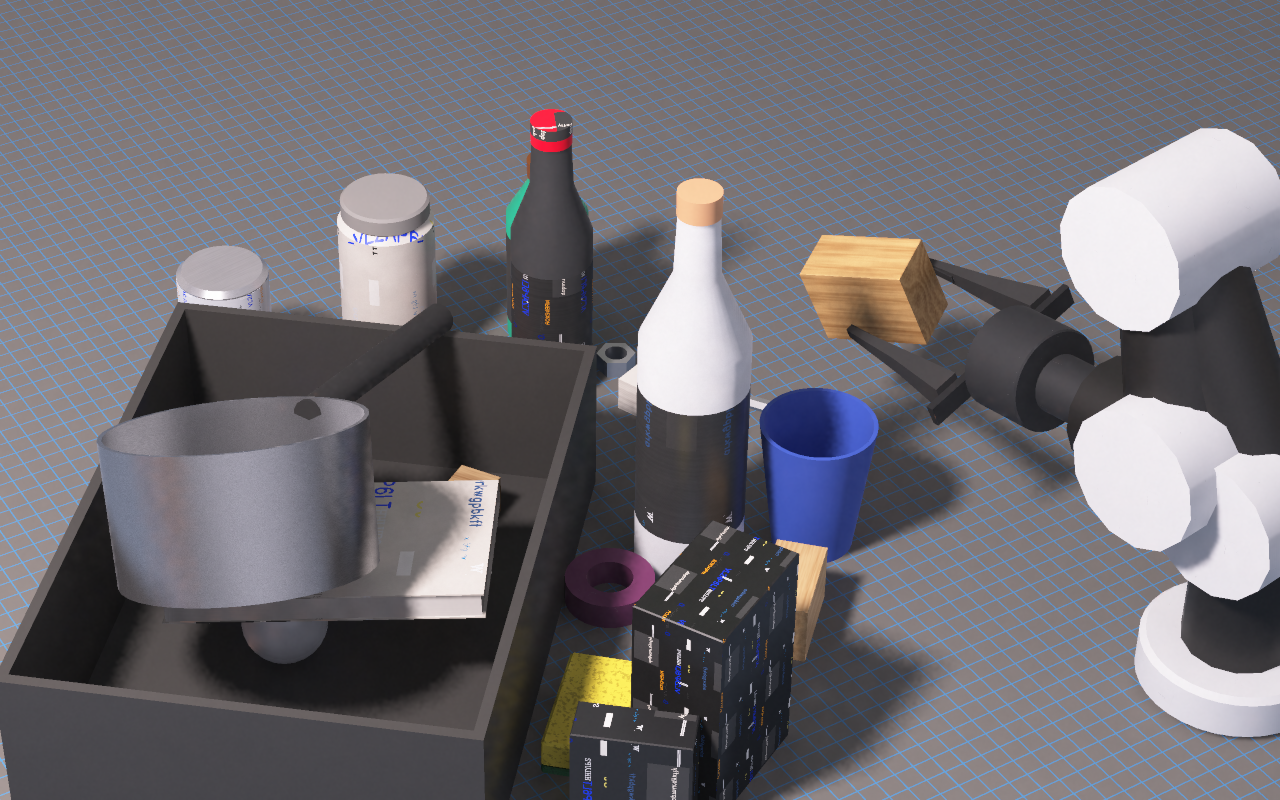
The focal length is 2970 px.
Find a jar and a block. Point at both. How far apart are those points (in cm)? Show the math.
Jar: at (386, 249), depth ≈ 213.3 cm
Block: at (874, 287), depth ≈ 207.5 cm
Offset in the image plane ≈ 34.7 cm
Depth offset = 213.3 − 207.5 = 5.8 cm
Total distance = √(offset in the image plane² + depth offset²) = √(34.7² + 5.8²) = 35.2 cm
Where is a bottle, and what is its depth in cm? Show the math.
Location: (691, 391)
Edges: (637, 378), (750, 382)
Span in pixels = √((750 − 637)² + (382 − 378)²) = 113 px
Actual span ≈ 7.4 cm
Depth = focal length × actual span / span in pixels = 2970 × 7.4 / 113 = 194.5 cm
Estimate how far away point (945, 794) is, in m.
1.887
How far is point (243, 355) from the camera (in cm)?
210.7
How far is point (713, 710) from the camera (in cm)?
180.3
